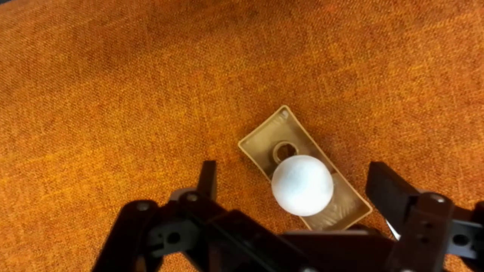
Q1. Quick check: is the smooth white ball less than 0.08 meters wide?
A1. Yep.

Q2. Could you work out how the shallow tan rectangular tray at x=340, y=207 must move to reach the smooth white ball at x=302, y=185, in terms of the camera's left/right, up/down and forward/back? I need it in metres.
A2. Left by 0.032 meters / up by 0.020 meters / back by 0.028 meters.

